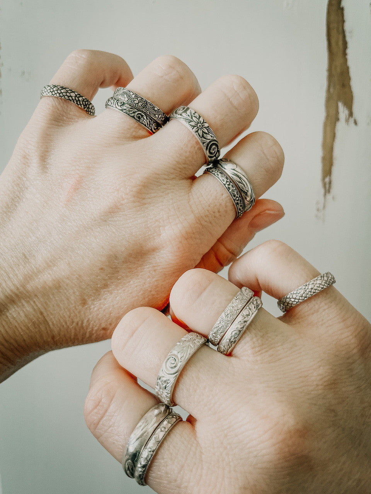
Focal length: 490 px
Looking through the camera, the silver ring near (154, 446) is about 12.2 cm away.
Measured from the camera, the sterling silver ring near (142, 437) is 12.3 cm away.
The camera sees the spot at pixel (31, 253) at a depth of 14.9 cm.
The spot at pixel (106, 214) is at a depth of 14.7 cm.
